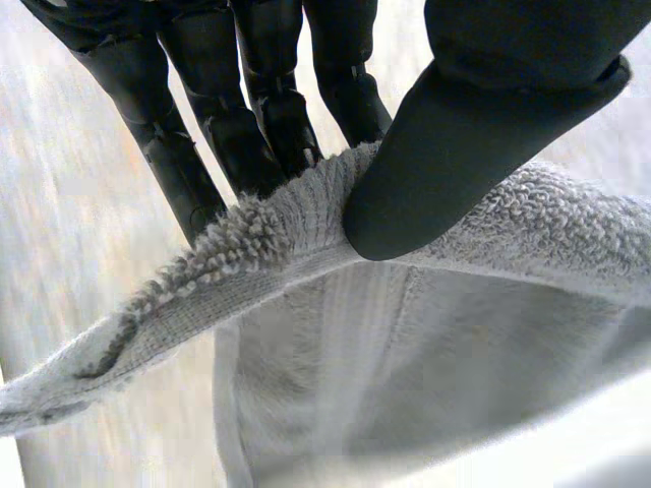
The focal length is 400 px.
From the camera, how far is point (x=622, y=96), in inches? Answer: 29.1 in
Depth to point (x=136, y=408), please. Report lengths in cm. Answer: 53.2 cm
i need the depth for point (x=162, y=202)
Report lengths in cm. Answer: 58.7 cm
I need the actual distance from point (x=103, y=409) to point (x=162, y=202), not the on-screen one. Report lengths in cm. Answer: 29.3 cm
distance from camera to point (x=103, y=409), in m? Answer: 0.526 m
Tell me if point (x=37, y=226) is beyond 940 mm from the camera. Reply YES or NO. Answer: NO
